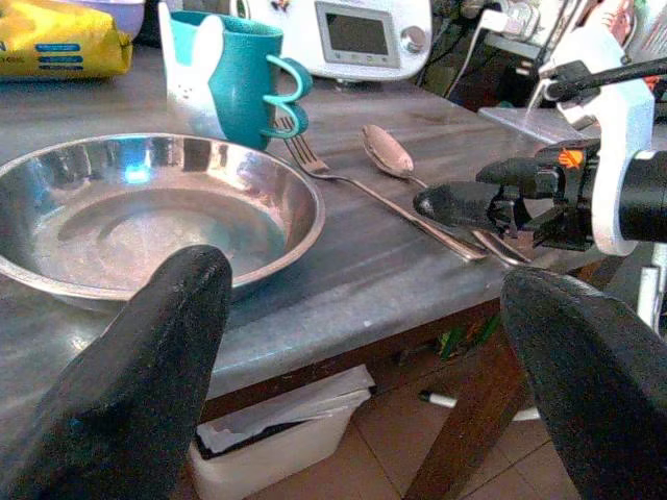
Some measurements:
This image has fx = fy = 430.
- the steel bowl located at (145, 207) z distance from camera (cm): 23.8
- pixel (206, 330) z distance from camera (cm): 8.5
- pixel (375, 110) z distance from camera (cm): 50.8
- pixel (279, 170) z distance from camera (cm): 26.1
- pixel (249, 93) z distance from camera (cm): 27.2
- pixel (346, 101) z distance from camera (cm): 51.9
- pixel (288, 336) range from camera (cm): 18.8
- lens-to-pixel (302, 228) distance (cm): 22.9
